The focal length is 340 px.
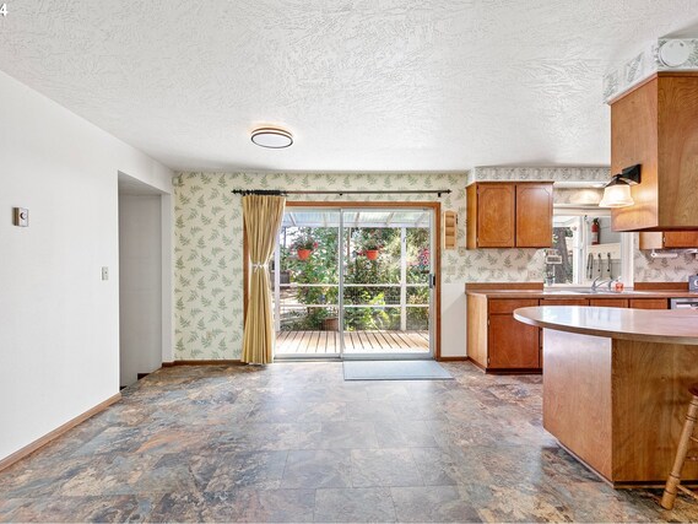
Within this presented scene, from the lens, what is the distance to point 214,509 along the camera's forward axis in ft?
5.68

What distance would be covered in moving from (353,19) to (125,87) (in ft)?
5.30

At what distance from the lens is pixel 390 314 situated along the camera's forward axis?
5.05 m

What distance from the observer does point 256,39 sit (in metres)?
1.78

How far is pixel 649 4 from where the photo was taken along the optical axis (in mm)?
1565

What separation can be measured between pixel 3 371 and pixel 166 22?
2.20 m

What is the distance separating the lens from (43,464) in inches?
83.3

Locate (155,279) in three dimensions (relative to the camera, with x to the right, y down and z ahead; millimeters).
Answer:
(-2364, 209, 4162)

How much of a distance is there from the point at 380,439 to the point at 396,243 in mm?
2930

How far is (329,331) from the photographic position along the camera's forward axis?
5372mm

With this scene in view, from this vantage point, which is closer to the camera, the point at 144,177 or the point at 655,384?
the point at 655,384

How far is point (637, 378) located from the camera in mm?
1873

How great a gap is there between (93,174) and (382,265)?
11.1ft

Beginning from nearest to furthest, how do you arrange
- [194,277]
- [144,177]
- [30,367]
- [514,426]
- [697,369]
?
[697,369] → [30,367] → [514,426] → [144,177] → [194,277]

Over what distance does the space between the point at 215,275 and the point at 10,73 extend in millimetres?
2610

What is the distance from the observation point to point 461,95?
2.38 metres

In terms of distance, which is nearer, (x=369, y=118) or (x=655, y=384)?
(x=655, y=384)

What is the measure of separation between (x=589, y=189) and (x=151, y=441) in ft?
18.1

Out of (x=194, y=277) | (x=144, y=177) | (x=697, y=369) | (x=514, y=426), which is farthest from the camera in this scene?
(x=194, y=277)

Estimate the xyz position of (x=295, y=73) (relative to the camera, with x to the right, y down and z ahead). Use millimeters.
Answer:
(-327, -1142, 2074)

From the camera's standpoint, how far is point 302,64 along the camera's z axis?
199 cm

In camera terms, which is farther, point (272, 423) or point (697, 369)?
point (272, 423)

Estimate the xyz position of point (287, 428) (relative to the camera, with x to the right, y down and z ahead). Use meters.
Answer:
(-0.46, 1.26, 2.58)
